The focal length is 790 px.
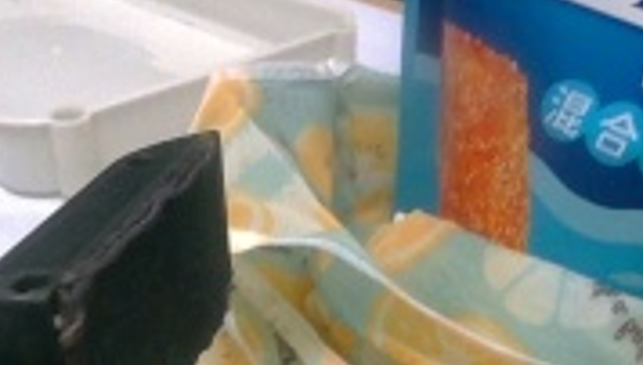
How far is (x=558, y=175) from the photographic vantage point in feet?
0.650

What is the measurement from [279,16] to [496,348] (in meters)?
0.367

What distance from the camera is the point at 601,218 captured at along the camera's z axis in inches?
7.49

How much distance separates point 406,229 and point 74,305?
0.472ft

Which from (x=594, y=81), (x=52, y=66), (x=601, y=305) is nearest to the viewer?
(x=601, y=305)

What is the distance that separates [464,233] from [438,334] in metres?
0.035

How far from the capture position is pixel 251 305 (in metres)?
0.198

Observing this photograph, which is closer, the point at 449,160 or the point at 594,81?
the point at 594,81

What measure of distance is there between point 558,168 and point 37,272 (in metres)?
0.154

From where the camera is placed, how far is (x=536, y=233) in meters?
0.208

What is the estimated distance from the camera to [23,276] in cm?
6.9

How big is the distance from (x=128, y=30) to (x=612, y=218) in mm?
411

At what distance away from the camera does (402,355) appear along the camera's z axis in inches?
7.09

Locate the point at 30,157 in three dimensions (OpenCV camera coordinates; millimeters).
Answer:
(-114, -11, 338)

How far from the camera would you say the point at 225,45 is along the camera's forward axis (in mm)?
510

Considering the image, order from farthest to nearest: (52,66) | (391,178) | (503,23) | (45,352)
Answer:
(52,66) > (391,178) > (503,23) > (45,352)

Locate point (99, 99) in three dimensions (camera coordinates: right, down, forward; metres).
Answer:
(-0.114, -0.044, 0.437)

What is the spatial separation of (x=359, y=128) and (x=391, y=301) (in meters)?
0.109

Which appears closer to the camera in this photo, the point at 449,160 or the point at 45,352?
the point at 45,352

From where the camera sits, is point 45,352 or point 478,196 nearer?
point 45,352

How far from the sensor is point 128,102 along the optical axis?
347 millimetres

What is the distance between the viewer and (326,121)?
25.1 centimetres

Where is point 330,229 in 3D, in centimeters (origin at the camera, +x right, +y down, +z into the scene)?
(0.3, 1.0, 17.9)
